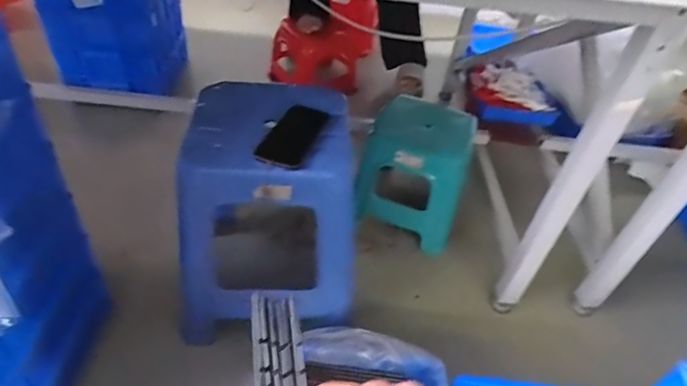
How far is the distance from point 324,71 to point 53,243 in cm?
93.7

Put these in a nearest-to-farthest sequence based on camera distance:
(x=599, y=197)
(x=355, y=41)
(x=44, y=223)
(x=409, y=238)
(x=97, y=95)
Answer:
(x=44, y=223), (x=599, y=197), (x=409, y=238), (x=97, y=95), (x=355, y=41)

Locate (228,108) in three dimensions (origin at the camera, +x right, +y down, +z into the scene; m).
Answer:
(-0.196, -0.144, 0.786)

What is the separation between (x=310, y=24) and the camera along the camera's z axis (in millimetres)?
1427

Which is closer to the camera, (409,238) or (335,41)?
(409,238)

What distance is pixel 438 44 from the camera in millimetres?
1479

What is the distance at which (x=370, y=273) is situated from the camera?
47.21 inches

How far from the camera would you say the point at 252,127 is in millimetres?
754

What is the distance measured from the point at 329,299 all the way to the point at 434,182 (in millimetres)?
363

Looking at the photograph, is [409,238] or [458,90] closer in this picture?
[409,238]

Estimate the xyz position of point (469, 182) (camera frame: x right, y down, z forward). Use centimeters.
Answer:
(29.3, -2.4, 107.2)

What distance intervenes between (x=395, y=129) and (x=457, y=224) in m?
0.271

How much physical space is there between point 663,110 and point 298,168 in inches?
51.21

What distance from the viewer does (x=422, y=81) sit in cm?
157.1

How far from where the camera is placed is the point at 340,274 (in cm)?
86.1

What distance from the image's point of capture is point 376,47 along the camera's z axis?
5.081 ft

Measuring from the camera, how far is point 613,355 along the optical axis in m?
1.311

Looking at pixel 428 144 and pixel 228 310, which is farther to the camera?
pixel 428 144

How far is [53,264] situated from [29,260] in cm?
5.0

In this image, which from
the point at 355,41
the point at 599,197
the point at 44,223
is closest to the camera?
the point at 44,223

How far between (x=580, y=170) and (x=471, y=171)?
1.045 ft

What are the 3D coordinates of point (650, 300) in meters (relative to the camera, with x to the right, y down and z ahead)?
(0.845, 0.297, 1.266)

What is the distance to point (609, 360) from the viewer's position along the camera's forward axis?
1.314 m
